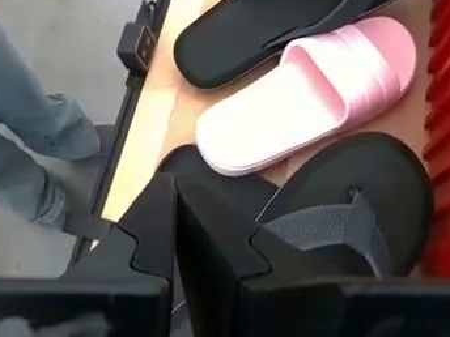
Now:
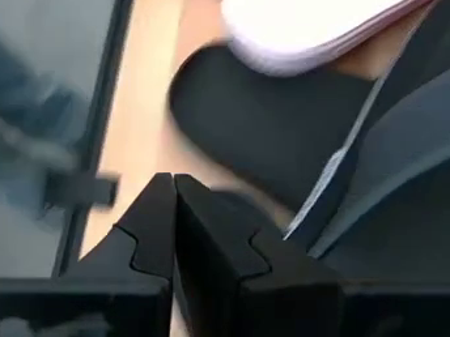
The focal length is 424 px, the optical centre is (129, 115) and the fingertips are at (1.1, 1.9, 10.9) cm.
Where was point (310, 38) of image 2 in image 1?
[244, 158]
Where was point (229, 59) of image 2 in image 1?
[197, 158]
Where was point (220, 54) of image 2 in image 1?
[193, 151]
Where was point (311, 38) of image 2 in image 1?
[245, 159]
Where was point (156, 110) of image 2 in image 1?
[149, 170]
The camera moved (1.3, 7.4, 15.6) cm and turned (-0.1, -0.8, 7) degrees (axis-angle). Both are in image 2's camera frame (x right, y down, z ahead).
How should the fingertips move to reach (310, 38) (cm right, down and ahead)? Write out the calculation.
In image 1: (244, 158)
Lens distortion: small
Corrected for the turn = (244, 158) rotated by (0.1, 0.8, -7) degrees = (255, 143)
Disparity in y = 143 − 38 = 105 px
Pixels from centre = 143 − 115 = 28 px
Depth = (focal length × move down − pixels from centre × move ahead) ÷ disparity = (424 × 7.4 − 28 × 15.6) ÷ 105 = (3137.6 − 436.8) ÷ 105 = 2700.8 ÷ 105 = 25.7 cm
Right of the camera = (x − centre x) × depth ÷ focal length = (310 − 129) × 25.7 ÷ 424 = 11.0 cm
Down from the camera = (y − centre y) × depth ÷ focal length = (38 − 115) × 25.7 ÷ 424 = -4.7 cm
Offset = (right, down, depth) − fingertips = (11.0, -4.7, 25.7) − (1.1, 1.9, 10.9) = (9.9, -6.6, 14.8) cm
Between the fingers? no
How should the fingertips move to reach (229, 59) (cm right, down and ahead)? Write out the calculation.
In image 1: (197, 158)
Lens distortion: small
Corrected for the turn = (197, 158) rotated by (0.1, 0.8, -7) degrees = (208, 148)
Disparity in y = 148 − 59 = 89 px
Pixels from centre = 148 − 115 = 33 px
Depth = (focal length × move down − pixels from centre × move ahead) ÷ disparity = (424 × 7.4 − 33 × 15.6) ÷ 89 = (3137.6 − 514.8) ÷ 89 = 2622.8 ÷ 89 = 29.5 cm
Right of the camera = (x − centre x) × depth ÷ focal length = (229 − 129) × 29.5 ÷ 424 = 7.0 cm
Down from the camera = (y − centre y) × depth ÷ focal length = (59 − 115) × 29.5 ÷ 424 = -3.9 cm
Offset = (right, down, depth) − fingertips = (7.0, -3.9, 29.5) − (1.1, 1.9, 10.9) = (5.9, -5.8, 18.6) cm
Between the fingers? no
